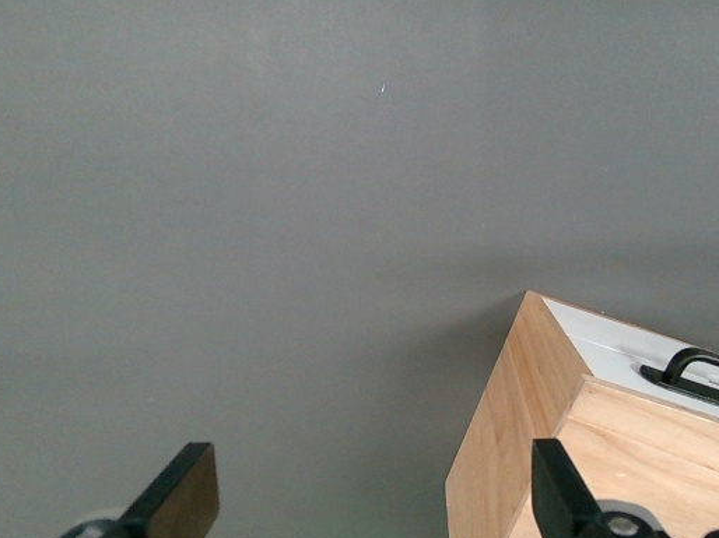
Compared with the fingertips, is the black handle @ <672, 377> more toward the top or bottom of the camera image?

top

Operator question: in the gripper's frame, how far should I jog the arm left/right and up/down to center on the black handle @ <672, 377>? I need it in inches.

right 8.5 inches and down 1.7 inches

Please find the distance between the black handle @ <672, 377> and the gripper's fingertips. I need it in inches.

about 13.3 inches

